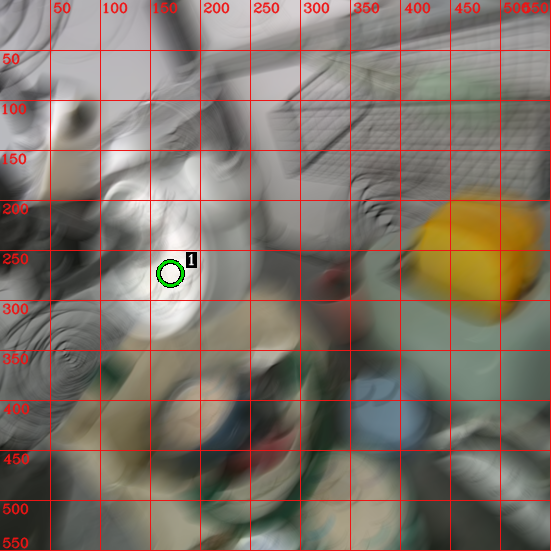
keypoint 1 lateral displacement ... Left by 4.6 centimetres
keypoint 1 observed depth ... 25.1 centimetres
